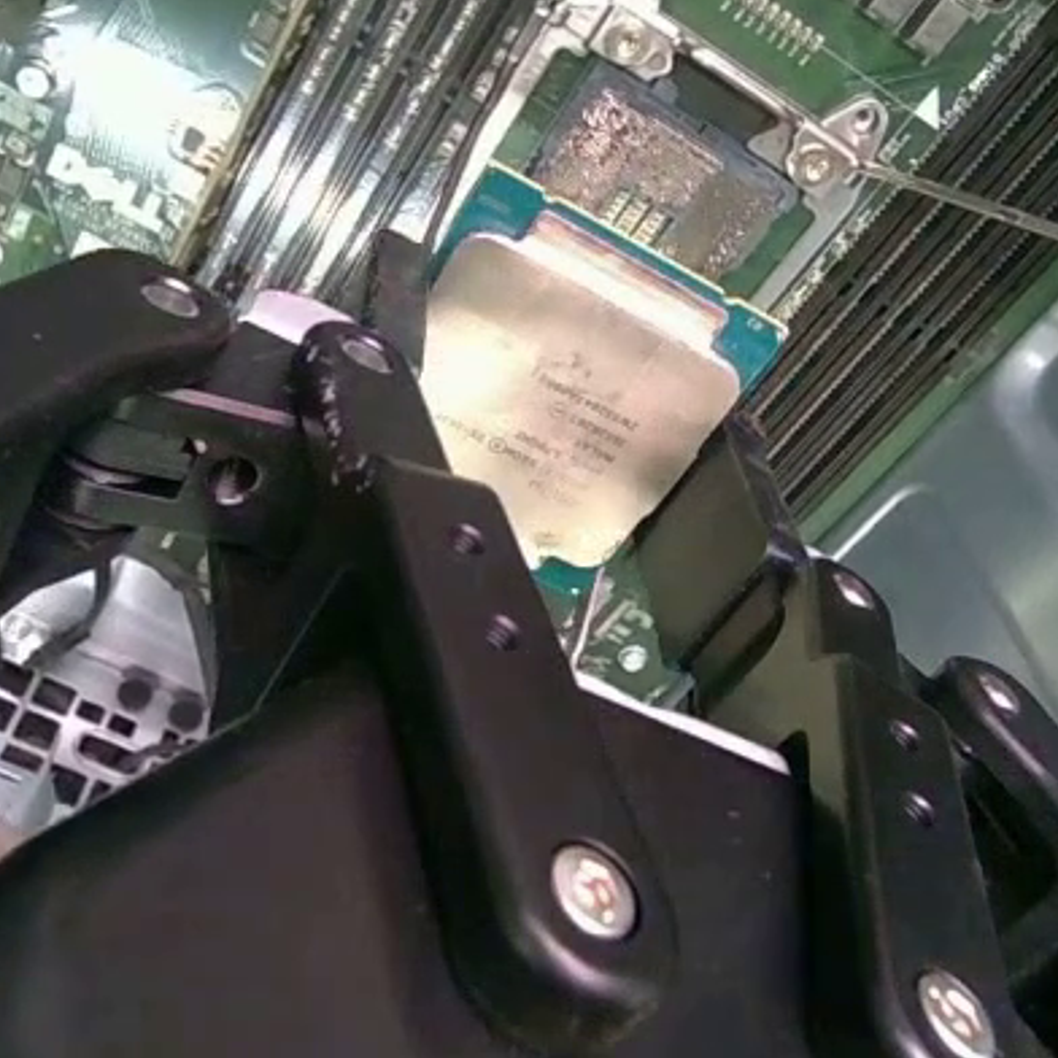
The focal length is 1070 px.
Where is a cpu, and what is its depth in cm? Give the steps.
Pixel: (581, 400)
Edges: (430, 307), (690, 460)
Size in pixels = sqrt((690 - 430)**2 + (460 - 307)**2) = 302 px
Physical size ~ 4.1 cm
Depth = focal length * physical size / size in pixels = 1070 * 4.1 / 302 = 14.5 cm
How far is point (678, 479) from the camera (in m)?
0.15
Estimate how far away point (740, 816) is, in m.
0.08
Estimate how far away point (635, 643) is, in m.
0.30
